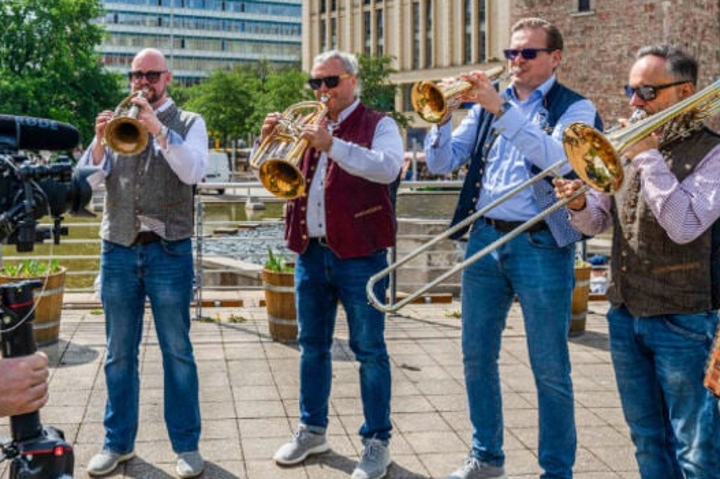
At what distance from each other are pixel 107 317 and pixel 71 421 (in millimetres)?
1137

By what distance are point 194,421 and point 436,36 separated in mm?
70893

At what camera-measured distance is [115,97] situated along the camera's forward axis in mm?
47247

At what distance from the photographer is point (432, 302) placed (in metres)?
10.4

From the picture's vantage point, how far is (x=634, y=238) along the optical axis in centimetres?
371

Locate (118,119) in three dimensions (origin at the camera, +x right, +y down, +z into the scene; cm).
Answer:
(-125, -62, 482)

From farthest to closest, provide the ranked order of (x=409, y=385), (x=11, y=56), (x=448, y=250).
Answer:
(x=11, y=56) → (x=448, y=250) → (x=409, y=385)

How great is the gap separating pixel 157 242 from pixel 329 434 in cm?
165

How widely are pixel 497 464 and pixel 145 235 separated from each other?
7.40 feet

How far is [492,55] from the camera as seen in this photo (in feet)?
223

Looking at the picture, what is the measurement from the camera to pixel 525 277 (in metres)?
4.49

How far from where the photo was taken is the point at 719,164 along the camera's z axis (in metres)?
3.53

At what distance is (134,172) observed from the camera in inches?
199

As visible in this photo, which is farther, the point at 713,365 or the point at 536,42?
the point at 536,42

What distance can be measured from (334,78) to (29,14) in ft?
146

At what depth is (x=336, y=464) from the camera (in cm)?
519

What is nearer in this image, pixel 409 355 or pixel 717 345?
pixel 717 345

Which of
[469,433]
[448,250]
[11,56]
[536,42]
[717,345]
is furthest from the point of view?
[11,56]

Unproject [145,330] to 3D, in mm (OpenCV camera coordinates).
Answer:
(-2030, 869, 8793)

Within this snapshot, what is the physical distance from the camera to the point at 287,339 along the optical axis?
27.2 ft

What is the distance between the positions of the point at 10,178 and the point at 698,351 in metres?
2.56

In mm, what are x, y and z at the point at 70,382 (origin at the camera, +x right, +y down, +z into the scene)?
(-2140, 1062, 6859)

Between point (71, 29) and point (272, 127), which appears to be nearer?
point (272, 127)
